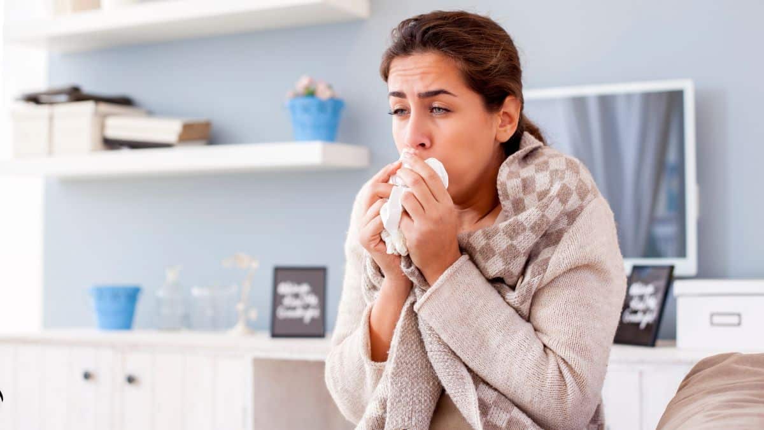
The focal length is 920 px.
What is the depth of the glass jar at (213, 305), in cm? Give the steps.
Edge pixels: (190, 307), (236, 307)
Actual size ≈ 16.0 cm
Size in the image = 236 - 190 = 46 px
Depth = focal length · actual size / size in the image = 920 · 16.0 / 46 = 320.0 cm
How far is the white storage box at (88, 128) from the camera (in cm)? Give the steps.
Edge pixels: (51, 113), (146, 113)
Actual size ≈ 33.2 cm
Size in the image = 146 - 51 = 95 px
Depth = focal length · actual size / size in the image = 920 · 33.2 / 95 = 321.5 cm
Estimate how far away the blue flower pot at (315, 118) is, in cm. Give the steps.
Edge pixels: (286, 106), (344, 106)
Actual size ≈ 18.3 cm
Size in the image = 344 - 286 = 58 px
Depth = focal length · actual size / size in the image = 920 · 18.3 / 58 = 290.3 cm
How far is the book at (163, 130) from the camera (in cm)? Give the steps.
Edge pixels: (103, 126), (210, 133)
Actual size ≈ 36.6 cm
Size in the image = √((210 - 103)² + (133 - 126)²) = 107 px
Depth = focal length · actual size / size in the image = 920 · 36.6 / 107 = 314.7 cm
